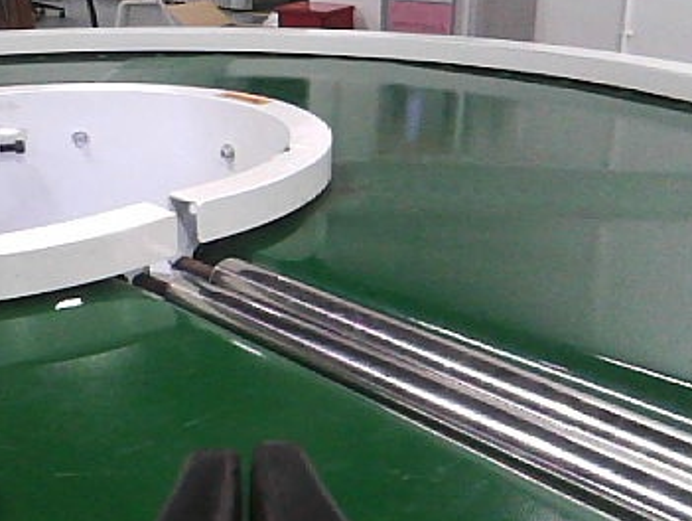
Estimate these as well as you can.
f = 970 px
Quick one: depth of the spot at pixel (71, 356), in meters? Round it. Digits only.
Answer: 0.55
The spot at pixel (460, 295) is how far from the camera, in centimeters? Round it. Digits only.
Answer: 66
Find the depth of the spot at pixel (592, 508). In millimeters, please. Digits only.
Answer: 435
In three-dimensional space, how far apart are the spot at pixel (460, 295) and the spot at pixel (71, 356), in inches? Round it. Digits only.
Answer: 10
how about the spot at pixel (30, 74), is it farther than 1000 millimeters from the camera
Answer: Yes
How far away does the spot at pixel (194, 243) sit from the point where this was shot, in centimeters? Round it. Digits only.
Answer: 71
